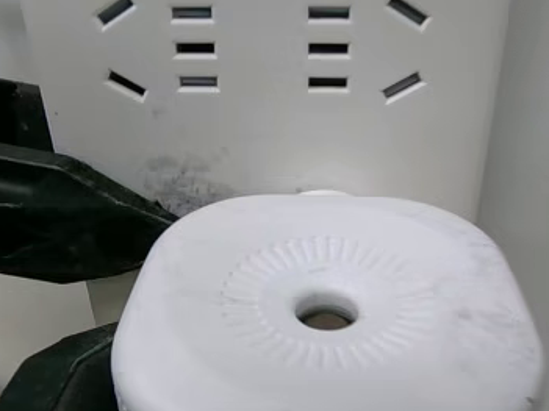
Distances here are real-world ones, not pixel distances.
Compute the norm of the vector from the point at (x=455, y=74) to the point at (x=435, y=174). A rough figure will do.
That's roughly 2cm.
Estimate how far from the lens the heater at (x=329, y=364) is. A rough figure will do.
About 7cm from the camera.
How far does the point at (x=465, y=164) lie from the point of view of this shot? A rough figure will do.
Close to 12cm.
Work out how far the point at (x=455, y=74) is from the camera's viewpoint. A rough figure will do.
About 11cm.
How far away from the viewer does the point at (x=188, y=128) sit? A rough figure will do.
The depth is 12cm.
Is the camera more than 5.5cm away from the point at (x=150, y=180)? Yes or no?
yes
